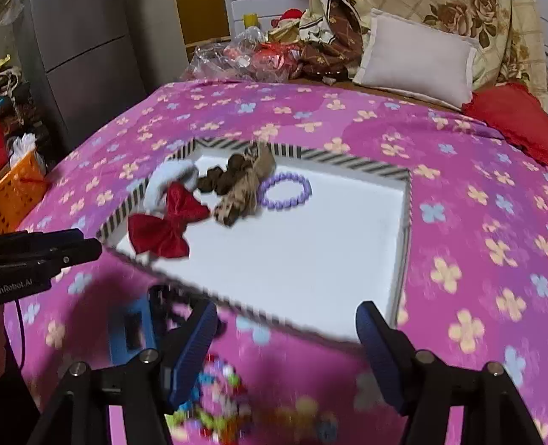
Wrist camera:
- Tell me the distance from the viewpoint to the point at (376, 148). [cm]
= 39
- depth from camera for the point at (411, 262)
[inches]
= 9
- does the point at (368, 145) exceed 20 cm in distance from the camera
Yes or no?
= yes
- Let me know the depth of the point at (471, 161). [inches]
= 14
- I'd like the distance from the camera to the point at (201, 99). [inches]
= 27
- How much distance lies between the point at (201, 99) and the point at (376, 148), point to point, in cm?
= 54
